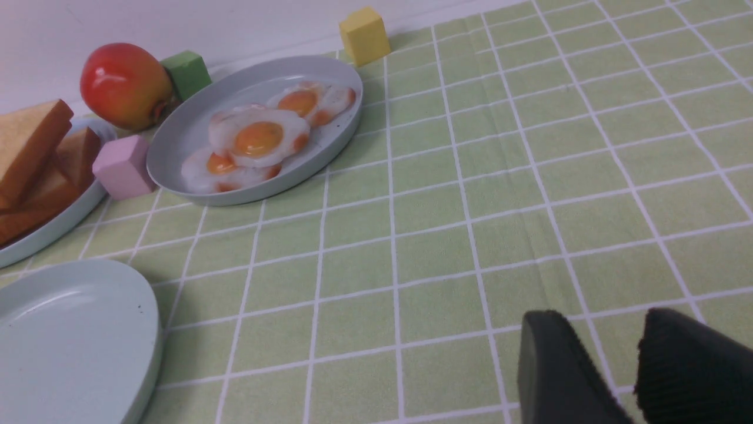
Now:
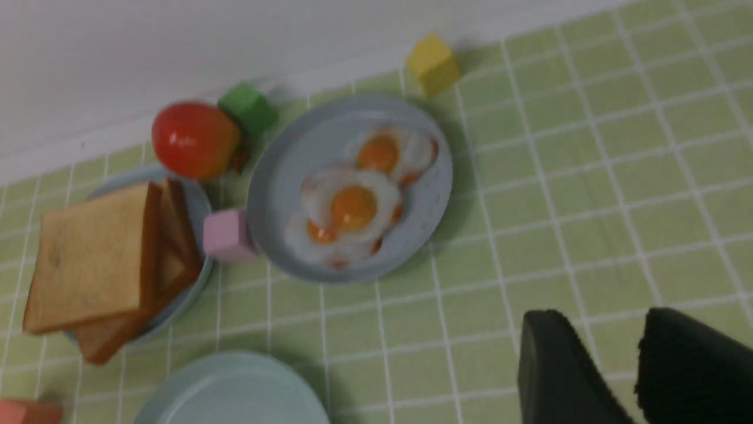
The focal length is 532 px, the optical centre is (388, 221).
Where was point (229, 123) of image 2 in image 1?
[161, 72]
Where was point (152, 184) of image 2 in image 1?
[62, 102]
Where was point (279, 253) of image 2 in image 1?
[171, 180]
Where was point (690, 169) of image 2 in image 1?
[593, 99]
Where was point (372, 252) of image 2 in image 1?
[267, 177]
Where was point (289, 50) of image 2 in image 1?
[236, 32]
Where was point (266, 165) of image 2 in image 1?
[185, 113]
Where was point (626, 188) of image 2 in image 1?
[529, 116]
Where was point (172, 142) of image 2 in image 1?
[97, 76]
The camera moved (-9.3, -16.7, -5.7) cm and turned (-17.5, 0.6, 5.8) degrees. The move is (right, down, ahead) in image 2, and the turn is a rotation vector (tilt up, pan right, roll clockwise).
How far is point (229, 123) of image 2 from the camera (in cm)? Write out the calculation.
In image 1: (161, 72)
Lens distortion: small
Without the rotation = (161, 72) rotated by (17.5, -0.6, -5.8) degrees = (97, -98)
Parallax in y = -98 - 123 = -221 px
Pixels from centre = -98 - 221 = -319 px
Depth = (focal length · move down - pixels from centre · move ahead) / parallax = (532 · (-16.7) - (-319) · (-5.7)) / (-221) = (-8884.4 - 1818.3) / (-221) = -10702.7 / (-221) = 48.4 cm
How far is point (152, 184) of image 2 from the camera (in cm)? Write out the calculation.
In image 1: (62, 102)
Lens distortion: small
Without the rotation = (62, 102) rotated by (17.5, -0.6, -5.8) degrees = (-5, -48)
Parallax in y = -48 - 184 = -232 px
Pixels from centre = -48 - 221 = -269 px
Depth = (focal length · move down - pixels from centre · move ahead) / parallax = (532 · (-16.7) - (-269) · (-5.7)) / (-232) = (-8884.4 - 1533.3) / (-232) = -10417.7 / (-232) = 44.9 cm
